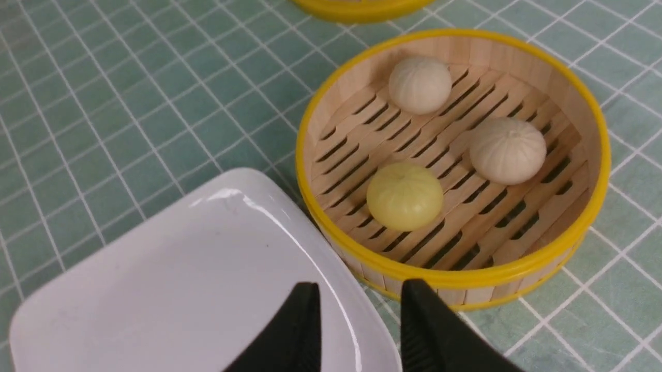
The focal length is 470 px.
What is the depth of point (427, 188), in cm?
32.8
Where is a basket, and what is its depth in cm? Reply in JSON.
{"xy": [450, 276], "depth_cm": 28.8}
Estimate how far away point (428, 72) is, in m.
0.38
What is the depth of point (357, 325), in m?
0.33
